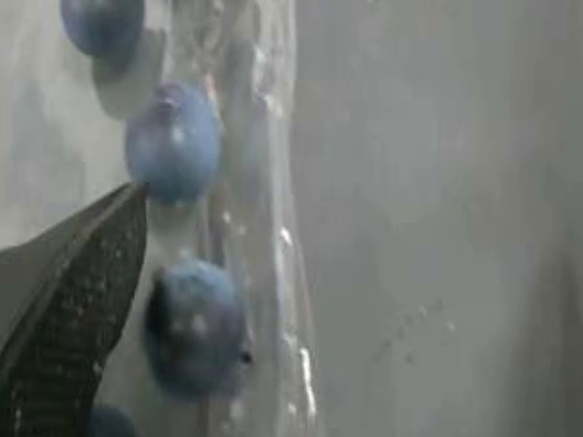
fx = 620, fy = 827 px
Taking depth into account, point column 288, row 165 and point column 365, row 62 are 3.4 centimeters apart.
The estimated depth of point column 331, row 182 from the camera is 15.1 centimeters.
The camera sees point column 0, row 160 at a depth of 15.1 centimeters.
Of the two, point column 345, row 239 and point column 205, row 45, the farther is point column 205, row 45.
